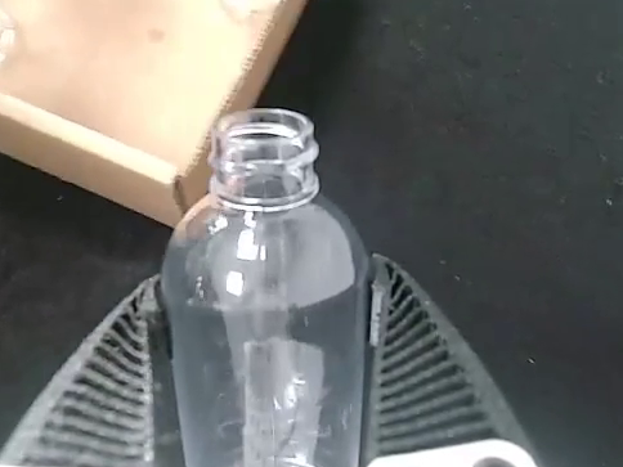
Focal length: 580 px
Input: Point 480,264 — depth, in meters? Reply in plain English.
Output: From where the picture was taken, point 480,264 is about 0.229 meters away.
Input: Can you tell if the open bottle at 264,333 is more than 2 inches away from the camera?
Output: yes
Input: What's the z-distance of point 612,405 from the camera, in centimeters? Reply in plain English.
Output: Along the camera's viewing axis, point 612,405 is 21.8 centimeters out.
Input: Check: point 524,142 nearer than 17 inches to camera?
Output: yes
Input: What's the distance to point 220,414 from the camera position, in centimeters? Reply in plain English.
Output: From the viewpoint of this photo, point 220,414 is 11.9 centimeters away.
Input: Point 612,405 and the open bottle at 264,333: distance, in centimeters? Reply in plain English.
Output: A string stretched from point 612,405 to the open bottle at 264,333 would measure 16.4 centimeters.
